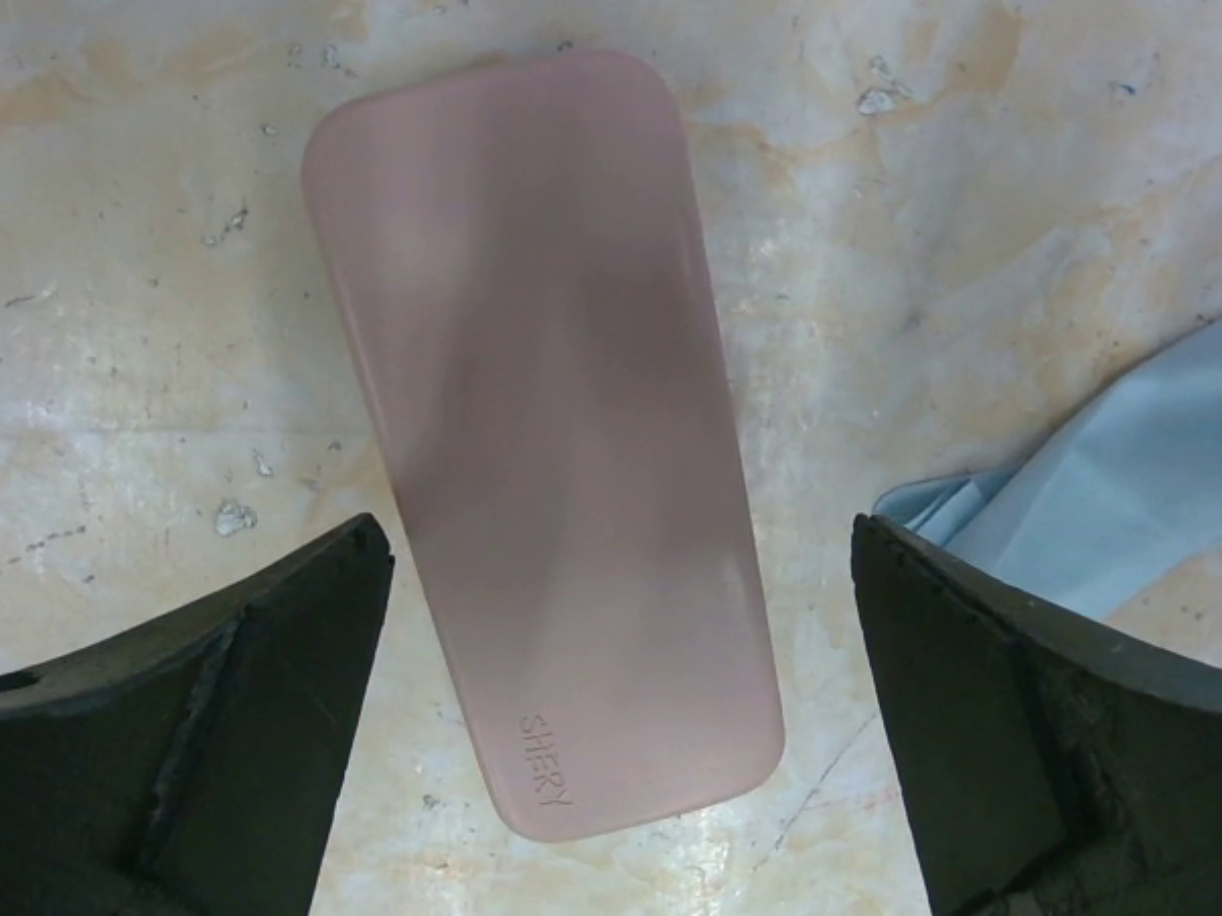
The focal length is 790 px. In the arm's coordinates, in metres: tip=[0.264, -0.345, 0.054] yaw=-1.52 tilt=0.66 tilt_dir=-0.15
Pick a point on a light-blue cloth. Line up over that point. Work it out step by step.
Light-blue cloth: at (1141, 485)
Going straight down, the gripper lands at: (612, 515)
Gap right in the image ≈ 0.135 m
Gap up in the image ≈ -0.006 m, after correcting for the viewing angle (in raw pixels, the point is above the landing spot)
Image right, in the arm's axes = (cos(yaw), sin(yaw)) = (cos(-1.52), sin(-1.52)) = (0.051, -0.999)
Image up, in the arm's axes = (-sin(yaw), cos(yaw)) = (0.999, 0.051)
Move = gap right × image right + gap up × image up = 0.135 × (0.051, -0.999) + (-0.006) × (0.999, 0.051) = (0.001, -0.135) m
Goal = tip + move = (0.264, -0.345) + (0.001, -0.135) = (0.265, -0.480) m
Length of the move = √(0.001² + (-0.135)²) = 0.135 m
Already lined up (within 0.02 m)? 0.135 ≥ 0.02, so no
